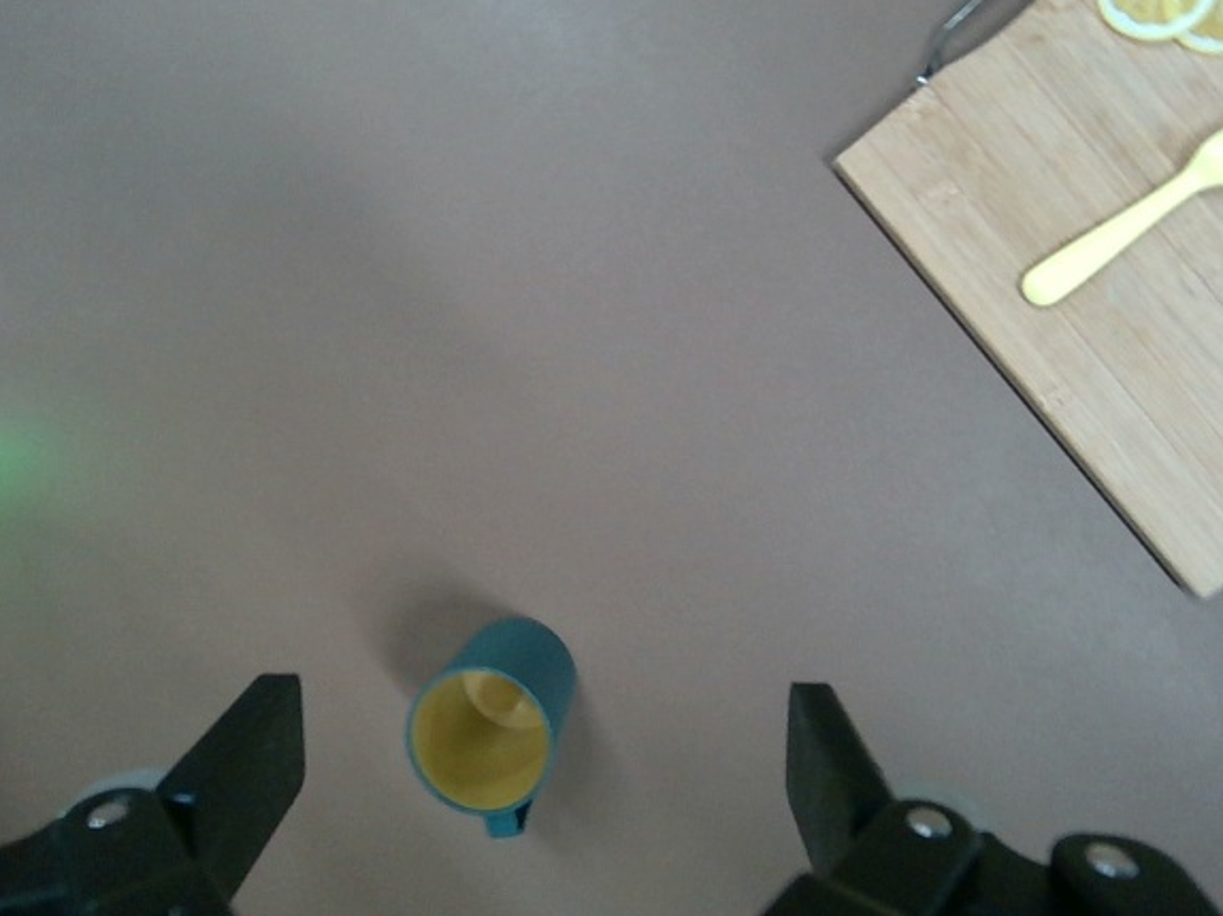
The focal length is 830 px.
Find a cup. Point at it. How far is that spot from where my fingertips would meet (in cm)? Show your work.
Where the fingertips would meet: at (547, 726), depth ≈ 16.4 cm
Cup: at (486, 738), depth ≈ 51.3 cm
Forward = object depth - fingertip depth = 51.3 - 16.4 = 34.9 cm
Right of the fingertips ≈ -6.0 cm
Down from the fingertips ≈ 14.0 cm
Distance = sqrt(forward^2 + right^2 + down^2) = sqrt(34.9^2 + (-6.0)^2 + 14.0^2) = 38.1 cm
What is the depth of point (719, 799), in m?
0.528
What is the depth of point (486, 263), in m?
0.524
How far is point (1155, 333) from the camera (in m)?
0.462
